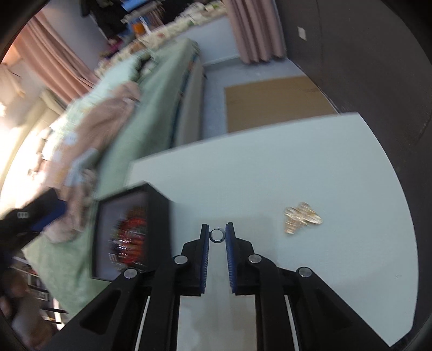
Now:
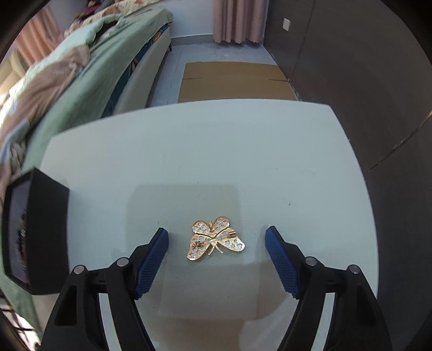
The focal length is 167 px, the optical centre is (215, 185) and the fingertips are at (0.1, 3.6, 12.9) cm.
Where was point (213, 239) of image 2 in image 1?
[300, 217]
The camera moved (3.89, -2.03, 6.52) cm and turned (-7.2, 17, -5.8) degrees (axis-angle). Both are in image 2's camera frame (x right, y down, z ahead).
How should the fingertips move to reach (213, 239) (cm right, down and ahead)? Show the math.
Match in image 1: (300, 217)
Lens distortion: too large to triangulate
Depth: about 11.8 cm
Right of the camera: about -0.2 cm
Down from the camera: about 4.0 cm
Offset = (right, down, depth) - fingertips = (-0.2, 4.0, 11.8) - (0.1, 3.6, 12.9) = (-0.3, 0.4, -1.1) cm
Would the fingertips close on that exact spot? yes
